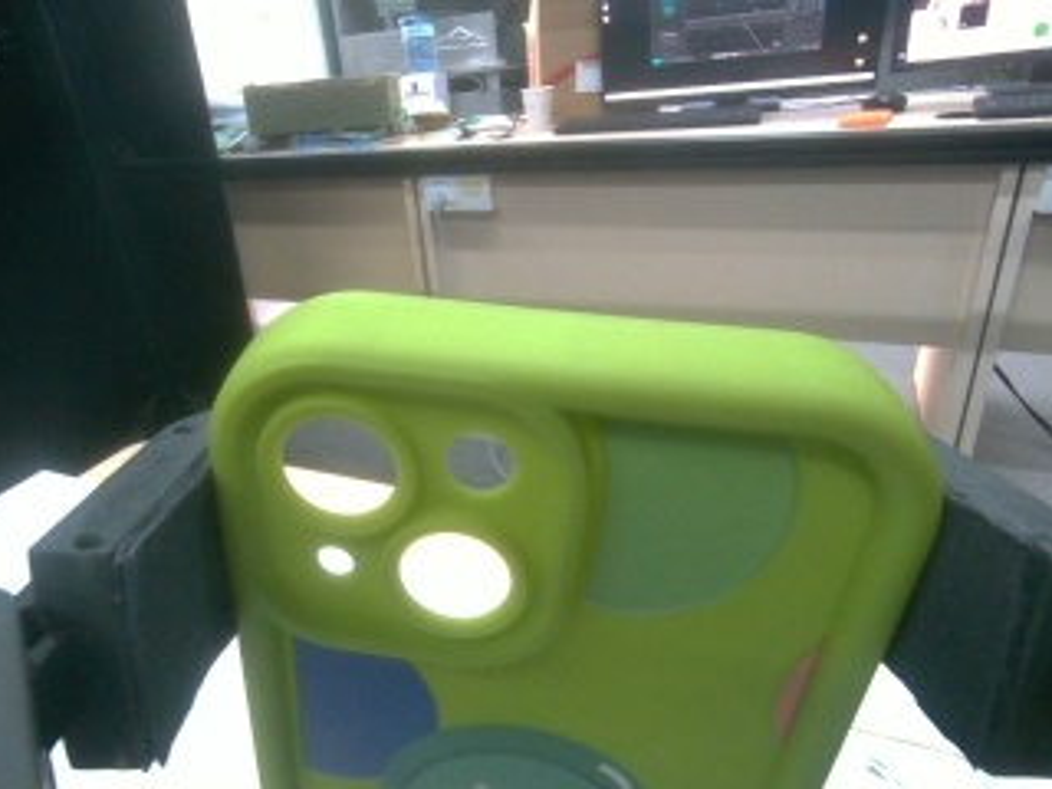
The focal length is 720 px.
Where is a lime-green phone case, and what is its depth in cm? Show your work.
Location: (576, 609)
Edge pixels: (228, 540), (928, 540)
Size in pixels = 928 − 228 = 700 px
Actual size ≈ 7.7 cm
Depth = focal length × actual size / size in pixels = 720 × 7.7 / 700 = 7.9 cm
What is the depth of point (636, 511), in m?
0.077
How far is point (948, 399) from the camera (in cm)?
149.2
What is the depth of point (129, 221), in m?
1.436
